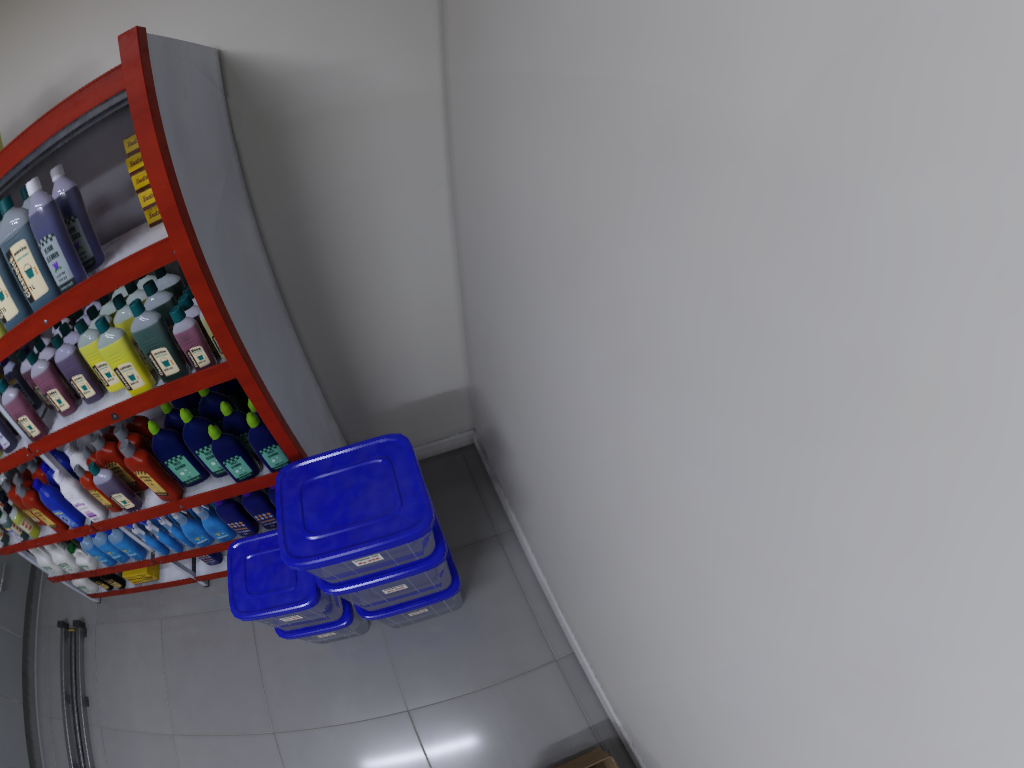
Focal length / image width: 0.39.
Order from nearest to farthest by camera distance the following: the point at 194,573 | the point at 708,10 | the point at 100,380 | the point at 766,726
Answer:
the point at 708,10
the point at 766,726
the point at 100,380
the point at 194,573

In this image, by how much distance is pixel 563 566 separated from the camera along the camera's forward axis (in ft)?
3.703

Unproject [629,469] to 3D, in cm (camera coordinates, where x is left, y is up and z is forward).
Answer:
(-18.6, -13.6, 60.1)

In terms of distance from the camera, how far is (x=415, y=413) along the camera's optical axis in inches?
67.55

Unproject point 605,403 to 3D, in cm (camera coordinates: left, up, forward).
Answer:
(-14.9, -3.1, 62.2)

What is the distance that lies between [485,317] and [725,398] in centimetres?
88.0

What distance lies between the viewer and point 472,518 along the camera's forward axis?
1706 millimetres

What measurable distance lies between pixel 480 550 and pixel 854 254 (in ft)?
5.444

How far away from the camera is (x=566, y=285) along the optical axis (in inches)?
24.88

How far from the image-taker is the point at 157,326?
2.048 ft

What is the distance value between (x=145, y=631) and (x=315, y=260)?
2.025 metres

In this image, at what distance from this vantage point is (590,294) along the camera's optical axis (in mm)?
569

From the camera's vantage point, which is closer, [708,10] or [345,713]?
[708,10]

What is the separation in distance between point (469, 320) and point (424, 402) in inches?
19.35

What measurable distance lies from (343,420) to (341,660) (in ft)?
3.327

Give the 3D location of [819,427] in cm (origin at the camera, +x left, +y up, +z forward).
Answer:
(-25.7, -3.6, 26.1)

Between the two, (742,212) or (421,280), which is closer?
(742,212)

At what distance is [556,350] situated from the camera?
0.747m

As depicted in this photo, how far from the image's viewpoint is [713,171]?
28.9 centimetres

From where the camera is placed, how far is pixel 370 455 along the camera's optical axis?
93.2cm

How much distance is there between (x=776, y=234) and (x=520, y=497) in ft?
4.238

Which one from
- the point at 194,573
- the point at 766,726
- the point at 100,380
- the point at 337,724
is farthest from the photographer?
the point at 194,573

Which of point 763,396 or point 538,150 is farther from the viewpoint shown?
point 538,150
